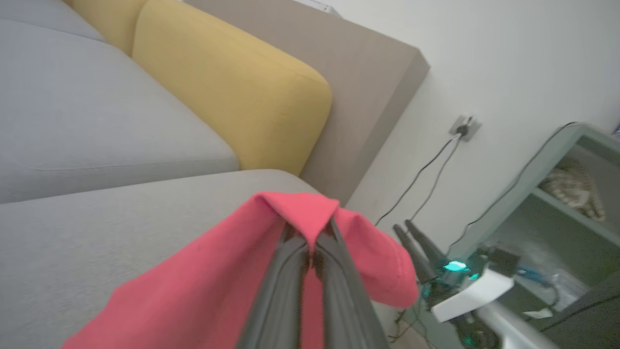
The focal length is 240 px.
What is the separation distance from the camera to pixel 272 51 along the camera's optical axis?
87.8cm

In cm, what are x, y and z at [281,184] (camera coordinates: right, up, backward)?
(-8.1, -2.9, -69.2)

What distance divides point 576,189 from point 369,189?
747mm

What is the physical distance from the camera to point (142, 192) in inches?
17.29

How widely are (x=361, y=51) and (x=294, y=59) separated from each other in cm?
26.2

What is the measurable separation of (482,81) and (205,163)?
3.460 ft

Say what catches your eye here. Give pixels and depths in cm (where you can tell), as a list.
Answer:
- taupe panel [368,95]: 92.7 cm
- red garment [209,279]
- grey sofa seat [91,219]: 34.0 cm

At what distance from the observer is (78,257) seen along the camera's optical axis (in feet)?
0.934

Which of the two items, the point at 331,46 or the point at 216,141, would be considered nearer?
the point at 216,141

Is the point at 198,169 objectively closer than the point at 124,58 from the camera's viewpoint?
Yes

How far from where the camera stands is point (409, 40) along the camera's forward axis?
1069 millimetres

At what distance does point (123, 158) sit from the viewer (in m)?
0.545

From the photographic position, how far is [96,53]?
98.6cm

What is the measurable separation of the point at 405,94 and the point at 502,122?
0.378 meters

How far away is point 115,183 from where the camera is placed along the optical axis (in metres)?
0.525

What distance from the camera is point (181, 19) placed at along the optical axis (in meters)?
1.073

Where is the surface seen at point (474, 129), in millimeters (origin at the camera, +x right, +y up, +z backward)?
(653, 178, -957)

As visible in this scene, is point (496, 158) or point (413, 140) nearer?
point (496, 158)
